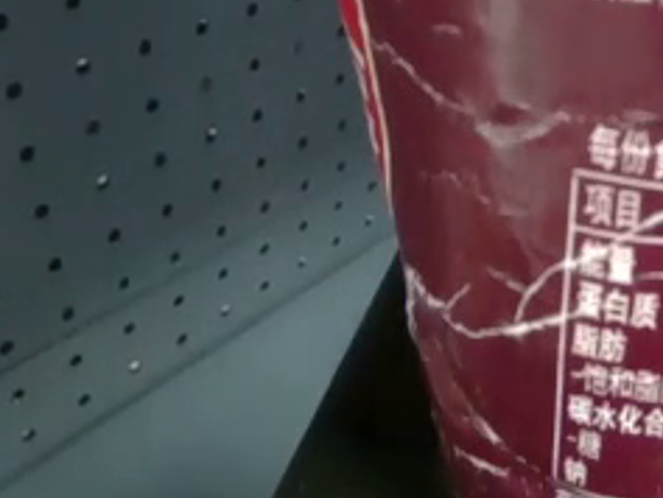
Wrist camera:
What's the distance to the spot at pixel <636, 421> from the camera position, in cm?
Approx. 6.0 cm
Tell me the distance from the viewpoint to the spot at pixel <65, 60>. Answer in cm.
Approx. 34.7 cm
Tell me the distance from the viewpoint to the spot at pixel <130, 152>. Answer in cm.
Approx. 38.4 cm
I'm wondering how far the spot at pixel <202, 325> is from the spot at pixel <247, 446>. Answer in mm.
Approx. 62 mm
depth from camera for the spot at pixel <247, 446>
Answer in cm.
Approx. 43.0 cm
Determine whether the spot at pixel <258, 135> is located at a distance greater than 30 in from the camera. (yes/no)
No
